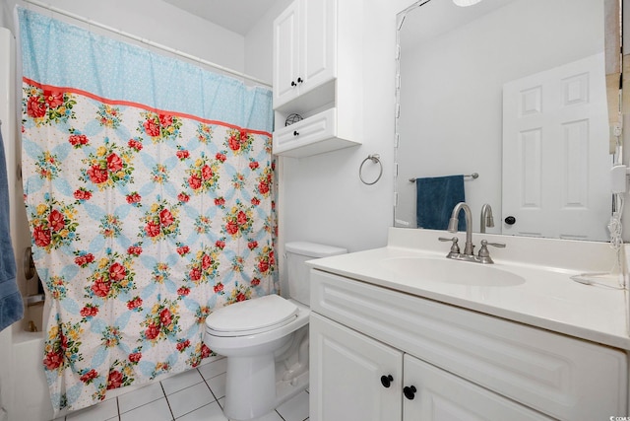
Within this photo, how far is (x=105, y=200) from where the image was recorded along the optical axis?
51.4 inches

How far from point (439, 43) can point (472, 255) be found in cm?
93

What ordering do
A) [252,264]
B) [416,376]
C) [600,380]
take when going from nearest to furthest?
[600,380]
[416,376]
[252,264]

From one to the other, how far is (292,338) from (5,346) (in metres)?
1.29

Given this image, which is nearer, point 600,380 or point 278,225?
point 600,380

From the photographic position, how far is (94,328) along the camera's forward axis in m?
1.27

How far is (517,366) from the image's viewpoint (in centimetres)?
50

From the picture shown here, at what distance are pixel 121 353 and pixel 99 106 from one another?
1.29 m

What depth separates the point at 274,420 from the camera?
1.24 m

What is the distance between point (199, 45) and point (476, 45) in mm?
2150

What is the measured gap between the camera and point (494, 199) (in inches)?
38.2

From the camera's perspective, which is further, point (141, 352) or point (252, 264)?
point (252, 264)

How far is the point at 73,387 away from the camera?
47.5 inches

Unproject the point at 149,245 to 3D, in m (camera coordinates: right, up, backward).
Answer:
(-0.92, -0.19, -1.42)

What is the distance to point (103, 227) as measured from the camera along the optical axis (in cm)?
130

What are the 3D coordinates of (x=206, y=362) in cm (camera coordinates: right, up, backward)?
(-71, -100, -167)

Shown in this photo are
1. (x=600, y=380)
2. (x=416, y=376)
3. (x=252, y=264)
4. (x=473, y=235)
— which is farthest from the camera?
(x=252, y=264)

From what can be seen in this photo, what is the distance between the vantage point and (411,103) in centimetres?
121

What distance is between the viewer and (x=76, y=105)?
1225 millimetres

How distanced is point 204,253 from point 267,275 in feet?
1.59

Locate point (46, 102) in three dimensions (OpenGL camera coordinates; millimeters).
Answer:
(-1231, 497, -1167)

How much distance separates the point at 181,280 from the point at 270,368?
716mm

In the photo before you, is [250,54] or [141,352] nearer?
[141,352]
